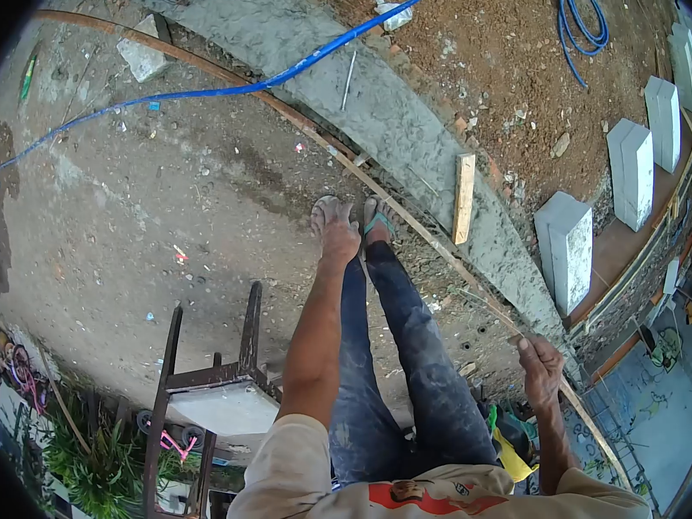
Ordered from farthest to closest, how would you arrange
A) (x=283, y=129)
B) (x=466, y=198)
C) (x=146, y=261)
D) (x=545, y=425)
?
(x=146, y=261)
(x=283, y=129)
(x=466, y=198)
(x=545, y=425)

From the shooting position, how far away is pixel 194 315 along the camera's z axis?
108.6cm

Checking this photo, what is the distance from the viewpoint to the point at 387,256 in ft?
2.665

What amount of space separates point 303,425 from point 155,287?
1.078 m

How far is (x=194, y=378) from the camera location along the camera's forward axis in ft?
2.401

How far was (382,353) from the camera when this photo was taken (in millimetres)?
1406

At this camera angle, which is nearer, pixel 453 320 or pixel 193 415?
pixel 193 415

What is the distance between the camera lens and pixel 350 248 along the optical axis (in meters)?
0.533

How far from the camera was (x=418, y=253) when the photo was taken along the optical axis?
3.332ft

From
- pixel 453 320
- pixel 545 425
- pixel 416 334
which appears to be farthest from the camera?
pixel 453 320

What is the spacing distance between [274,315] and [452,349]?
41.70 inches

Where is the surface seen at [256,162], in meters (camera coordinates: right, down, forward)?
(-0.279, -0.297, 0.750)

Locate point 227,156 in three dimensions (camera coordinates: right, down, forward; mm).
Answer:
(-368, -312, 720)

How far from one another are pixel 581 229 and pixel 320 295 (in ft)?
3.250

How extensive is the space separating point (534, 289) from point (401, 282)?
451 millimetres

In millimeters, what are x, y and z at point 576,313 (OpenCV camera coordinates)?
(1184, 288, 973)

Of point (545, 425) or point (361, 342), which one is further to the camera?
point (361, 342)

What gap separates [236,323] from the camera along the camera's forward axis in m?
1.160

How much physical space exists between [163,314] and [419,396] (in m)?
1.202

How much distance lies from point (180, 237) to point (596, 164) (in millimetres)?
1829

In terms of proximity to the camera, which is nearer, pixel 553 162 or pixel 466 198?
pixel 466 198

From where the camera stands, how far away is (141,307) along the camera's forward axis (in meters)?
1.016

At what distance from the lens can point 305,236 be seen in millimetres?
915
